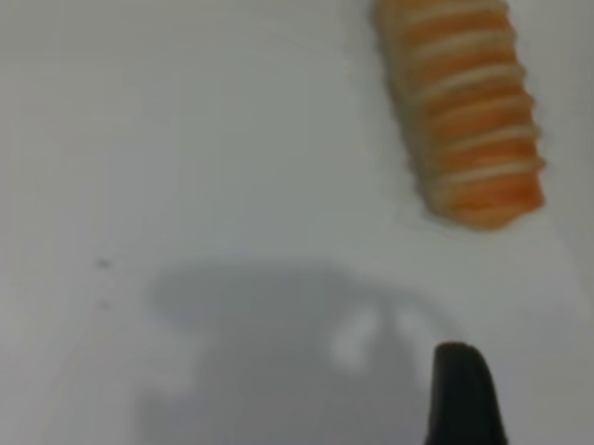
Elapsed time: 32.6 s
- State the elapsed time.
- 32.6 s
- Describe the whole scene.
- A blurry view looks onto a smooth, pale surface with a gray shadow across its lower part. An orange-brown, striped item that looks like bread lies at the upper right. A dark, rounded gripper finger pokes in from the bottom edge.
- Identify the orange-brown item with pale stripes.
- It looks like a piece of striped bread or pastry, possibly a toy one.
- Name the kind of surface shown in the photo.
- A smooth white surface
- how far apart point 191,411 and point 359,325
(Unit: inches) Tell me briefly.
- Point 359,325 lies at a distance from point 191,411 of about 3.6 in.
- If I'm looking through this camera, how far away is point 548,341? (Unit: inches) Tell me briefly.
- From the lens, point 548,341 is about 15.1 in away.
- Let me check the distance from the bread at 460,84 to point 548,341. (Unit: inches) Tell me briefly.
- A string stretched from the bread at 460,84 to point 548,341 would measure 5.4 in.
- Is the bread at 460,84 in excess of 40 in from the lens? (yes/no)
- No.
